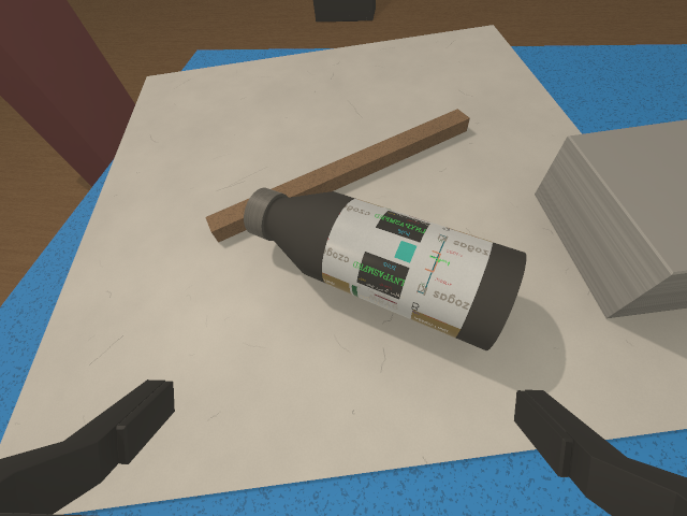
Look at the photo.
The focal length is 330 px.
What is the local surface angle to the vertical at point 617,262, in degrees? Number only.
0
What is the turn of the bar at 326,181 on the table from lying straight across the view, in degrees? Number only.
28
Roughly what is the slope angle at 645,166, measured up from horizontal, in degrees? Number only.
0
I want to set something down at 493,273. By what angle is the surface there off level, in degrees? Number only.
9
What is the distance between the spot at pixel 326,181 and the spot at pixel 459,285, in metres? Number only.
0.129
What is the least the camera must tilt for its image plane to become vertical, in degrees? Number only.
57
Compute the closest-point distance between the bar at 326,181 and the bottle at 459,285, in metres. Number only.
0.008
